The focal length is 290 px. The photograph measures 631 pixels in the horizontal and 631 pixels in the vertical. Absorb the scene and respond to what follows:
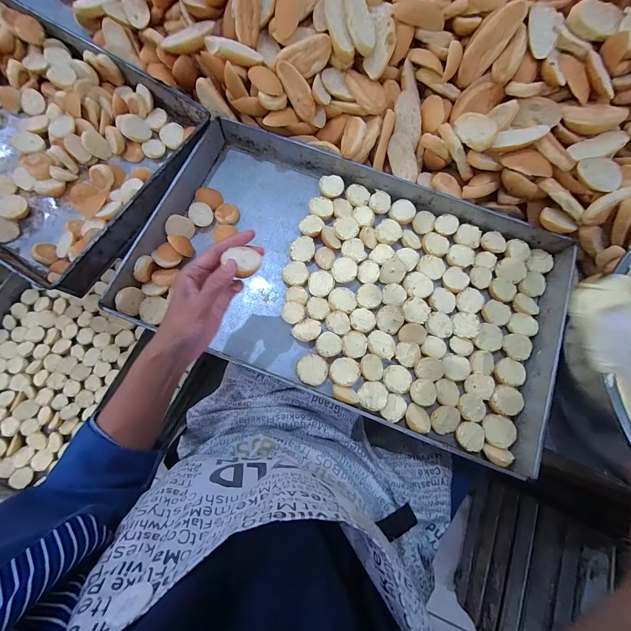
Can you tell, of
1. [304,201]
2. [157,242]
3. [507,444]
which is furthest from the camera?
[304,201]

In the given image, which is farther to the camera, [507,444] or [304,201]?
[304,201]

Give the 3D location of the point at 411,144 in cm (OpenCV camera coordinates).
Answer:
(15.4, -27.6, 46.6)

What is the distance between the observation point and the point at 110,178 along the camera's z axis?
0.483 meters

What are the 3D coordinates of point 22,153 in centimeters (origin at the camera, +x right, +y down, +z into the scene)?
(-47.8, -26.4, 47.2)

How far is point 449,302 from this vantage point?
458mm

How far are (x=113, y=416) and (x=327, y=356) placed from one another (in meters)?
0.261

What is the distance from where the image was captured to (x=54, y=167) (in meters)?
0.471

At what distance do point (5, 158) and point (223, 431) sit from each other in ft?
1.992

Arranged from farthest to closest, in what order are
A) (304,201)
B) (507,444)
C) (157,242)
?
(304,201)
(157,242)
(507,444)

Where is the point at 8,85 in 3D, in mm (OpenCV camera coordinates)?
(-537, -402, 506)

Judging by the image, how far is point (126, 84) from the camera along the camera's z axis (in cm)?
52.1

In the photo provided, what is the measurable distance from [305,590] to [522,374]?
0.416m

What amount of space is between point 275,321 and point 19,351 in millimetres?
705

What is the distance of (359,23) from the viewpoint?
41.4cm

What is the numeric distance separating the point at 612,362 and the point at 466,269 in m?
0.271

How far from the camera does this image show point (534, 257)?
0.473 meters

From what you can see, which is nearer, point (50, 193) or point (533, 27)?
point (533, 27)

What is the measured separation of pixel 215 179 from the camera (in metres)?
0.510

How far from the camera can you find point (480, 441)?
1.321 ft

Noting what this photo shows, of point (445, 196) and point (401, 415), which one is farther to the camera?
point (445, 196)

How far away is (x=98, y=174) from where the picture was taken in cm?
47.6

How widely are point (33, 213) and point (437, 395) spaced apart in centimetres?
70.2
